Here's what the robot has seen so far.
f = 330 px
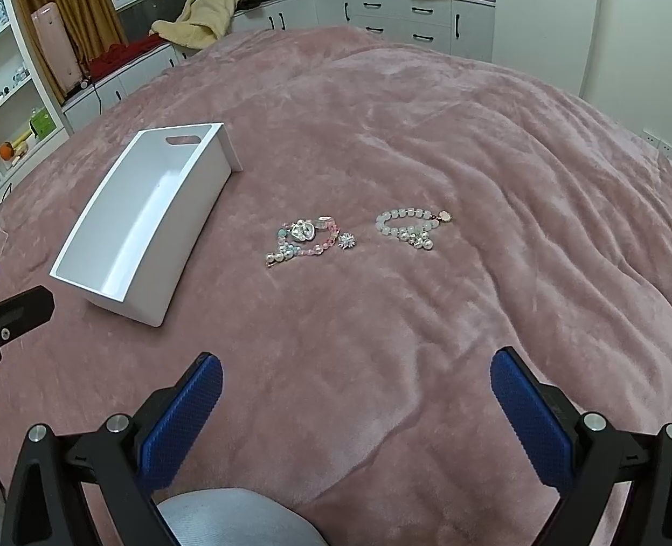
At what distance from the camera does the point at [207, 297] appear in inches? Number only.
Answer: 15.4
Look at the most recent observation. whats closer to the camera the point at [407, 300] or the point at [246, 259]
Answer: point at [407, 300]
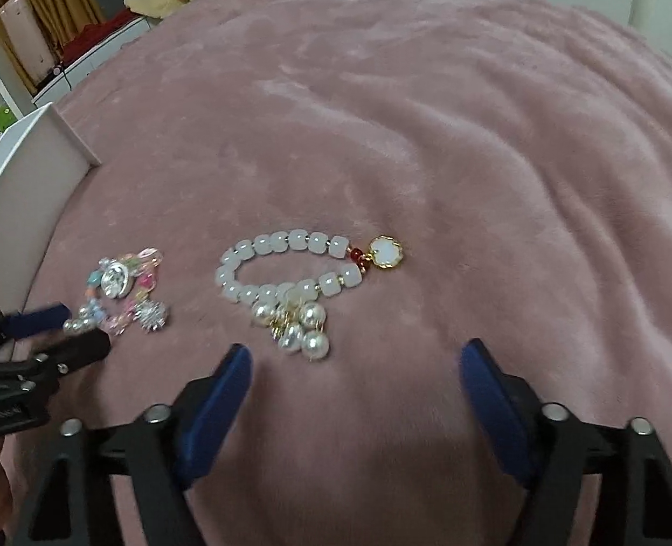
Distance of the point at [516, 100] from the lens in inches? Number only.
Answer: 6.7
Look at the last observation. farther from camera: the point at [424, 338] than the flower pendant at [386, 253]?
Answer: no
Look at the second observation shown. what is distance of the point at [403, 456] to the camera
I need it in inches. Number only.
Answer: 4.1
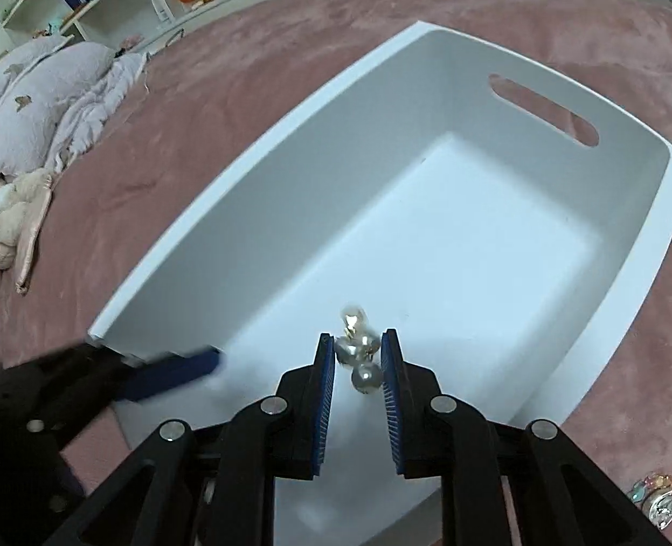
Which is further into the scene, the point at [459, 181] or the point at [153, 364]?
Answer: point at [459, 181]
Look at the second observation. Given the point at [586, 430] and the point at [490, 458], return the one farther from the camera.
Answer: point at [490, 458]
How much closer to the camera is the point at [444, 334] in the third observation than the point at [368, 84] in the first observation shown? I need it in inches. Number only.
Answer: 16.8
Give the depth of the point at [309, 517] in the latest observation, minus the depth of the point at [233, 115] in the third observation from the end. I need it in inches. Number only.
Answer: -17.2
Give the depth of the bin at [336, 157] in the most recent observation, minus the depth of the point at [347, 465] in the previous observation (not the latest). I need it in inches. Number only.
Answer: 3.2
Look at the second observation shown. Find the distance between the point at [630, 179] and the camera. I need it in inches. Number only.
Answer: 4.7
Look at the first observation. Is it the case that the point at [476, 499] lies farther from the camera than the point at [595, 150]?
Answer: no
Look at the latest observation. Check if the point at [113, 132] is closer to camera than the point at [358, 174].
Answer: no
